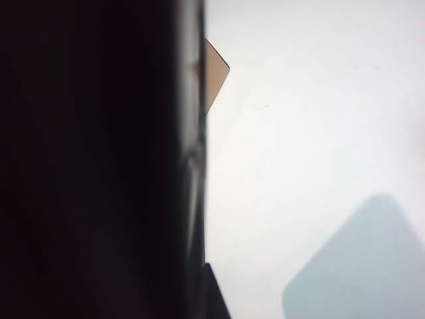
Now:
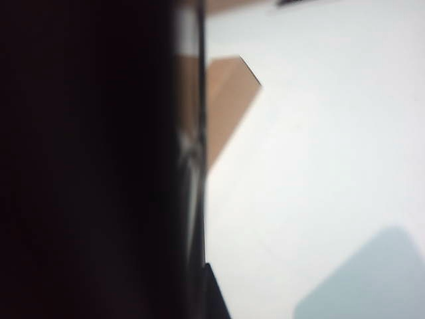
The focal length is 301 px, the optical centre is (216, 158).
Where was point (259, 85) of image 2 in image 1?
[228, 68]
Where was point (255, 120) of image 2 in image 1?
[224, 103]
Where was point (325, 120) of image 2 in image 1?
[290, 97]
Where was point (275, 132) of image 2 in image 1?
[244, 113]
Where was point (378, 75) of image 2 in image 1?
[339, 48]
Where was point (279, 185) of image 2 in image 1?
[250, 165]
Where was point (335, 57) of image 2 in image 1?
[297, 33]
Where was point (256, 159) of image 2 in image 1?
[226, 141]
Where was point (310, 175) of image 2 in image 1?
[279, 152]
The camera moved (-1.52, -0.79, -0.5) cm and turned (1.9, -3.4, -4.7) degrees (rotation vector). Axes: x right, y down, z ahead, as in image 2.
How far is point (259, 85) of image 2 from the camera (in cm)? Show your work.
In image 1: (228, 68)
Lens distortion: small
With the camera's turn undone = (228, 68) rotated by (-1.9, 3.4, 4.7) degrees = (253, 80)
Shift in x = 253 − 259 = -6 px, too small to triangulate
Depth ≈ 47.0 cm
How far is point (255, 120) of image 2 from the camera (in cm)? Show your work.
In image 1: (224, 103)
Lens distortion: small
With the camera's turn undone = (224, 103) rotated by (-1.9, 3.4, 4.7) degrees = (246, 115)
Shift in x = 246 − 255 = -9 px, too small to triangulate
Depth ≈ 45.1 cm
